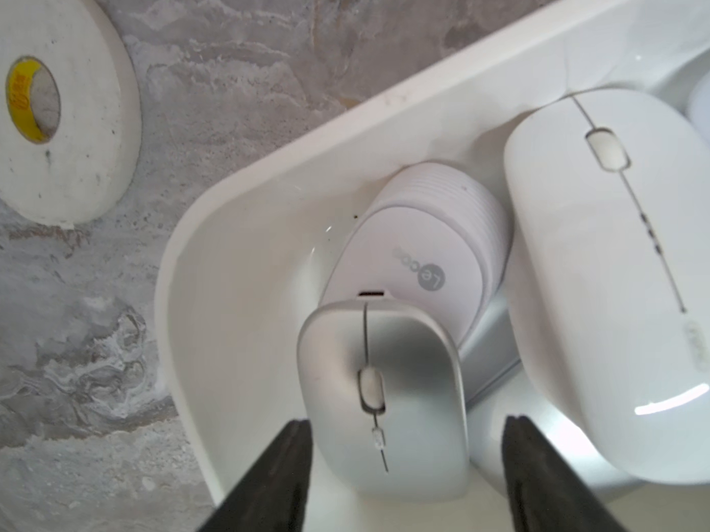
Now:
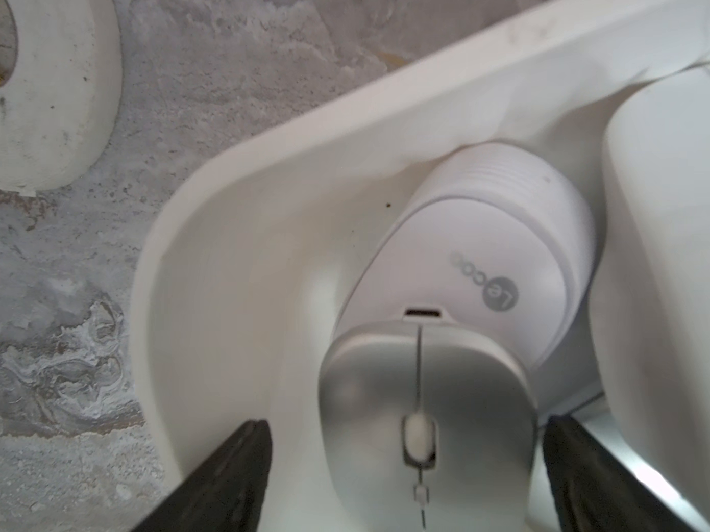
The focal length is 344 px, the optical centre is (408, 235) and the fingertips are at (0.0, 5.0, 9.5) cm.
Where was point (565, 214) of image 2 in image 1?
[478, 214]
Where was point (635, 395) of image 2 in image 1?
[536, 349]
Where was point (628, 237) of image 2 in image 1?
[517, 228]
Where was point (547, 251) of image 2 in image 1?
[463, 243]
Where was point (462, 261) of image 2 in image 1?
[401, 254]
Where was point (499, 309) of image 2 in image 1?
[431, 289]
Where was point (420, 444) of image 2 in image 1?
[372, 393]
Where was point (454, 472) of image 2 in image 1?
[401, 415]
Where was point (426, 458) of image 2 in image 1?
[378, 405]
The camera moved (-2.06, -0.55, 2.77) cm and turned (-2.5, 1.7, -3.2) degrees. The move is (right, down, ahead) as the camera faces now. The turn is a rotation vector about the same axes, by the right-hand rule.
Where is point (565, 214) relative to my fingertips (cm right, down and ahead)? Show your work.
Match in image 1: (478, 214)
Lens distortion: small
Corrected for the turn = (478, 214) rotated by (2.5, -1.7, 3.2) degrees = (469, 203)
Shift in x = 469 - 565 = -96 px
Pixels from centre = 469 - 408 = 61 px
Depth = (focal length * move right - pixels from centre * move ahead) / shift = (344 * (-2.06) - 61 * 2.77) / (-96) = (-708.64 - 168.97) / (-96) = -877.61 / (-96) = 9.1 cm
Right of the camera = (x - centre x) * depth / focal length = (565 - 408) * 9.1 / 344 = 4.2 cm
Down from the camera = (y - centre y) * depth / focal length = (214 - 235) * 9.1 / 344 = -0.6 cm
From the fingertips = (right, down, depth) - fingertips = (4.2, -0.6, 9.1) - (0.0, 5.0, 9.5) = (4.2, -5.6, -0.4) cm
Between the fingers? no
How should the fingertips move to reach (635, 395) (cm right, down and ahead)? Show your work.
Match in image 1: (536, 349)
Lens distortion: small
Corrected for the turn = (536, 349) rotated by (2.5, -1.7, 3.2) degrees = (517, 338)
Shift in x = 517 - 635 = -118 px
Pixels from centre = 517 - 408 = 109 px
Depth = (focal length * move right - pixels from centre * move ahead) / shift = (344 * (-2.06) - 109 * 2.77) / (-118) = (-708.64 - 301.93) / (-118) = -1010.57 / (-118) = 8.6 cm
Right of the camera ≈ 5.7 cm
Down from the camera ≈ 3.7 cm
From the fingertips = (right, down, depth) - fingertips = (5.7, 3.7, 8.6) - (0.0, 5.0, 9.5) = (5.7, -1.3, -0.9) cm
Between the fingers? no
